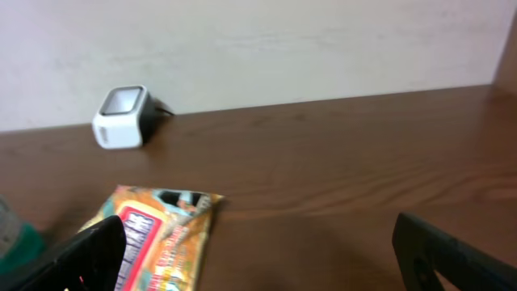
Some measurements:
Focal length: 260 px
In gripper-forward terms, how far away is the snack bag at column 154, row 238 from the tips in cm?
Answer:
12.5 centimeters
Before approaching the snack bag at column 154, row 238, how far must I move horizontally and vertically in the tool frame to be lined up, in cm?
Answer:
Left by 10.2 centimeters; down by 12.2 centimeters
